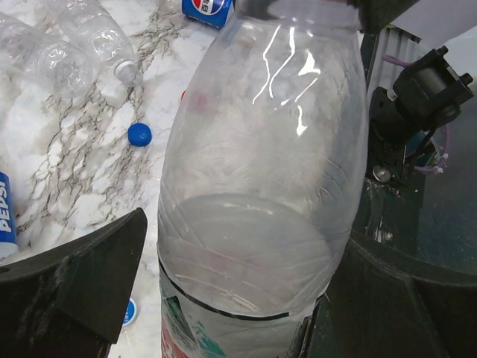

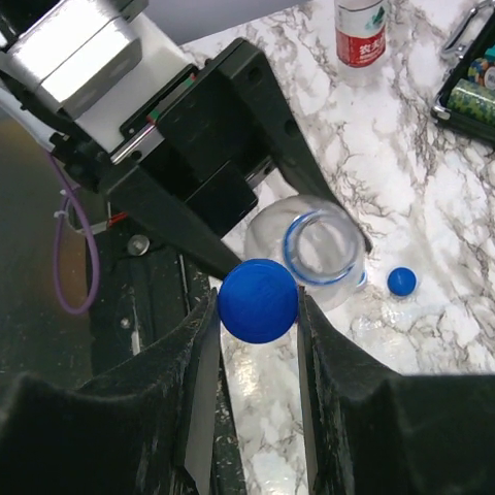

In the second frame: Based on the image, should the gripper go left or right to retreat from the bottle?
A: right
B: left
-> B
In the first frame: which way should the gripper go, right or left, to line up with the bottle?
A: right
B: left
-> B
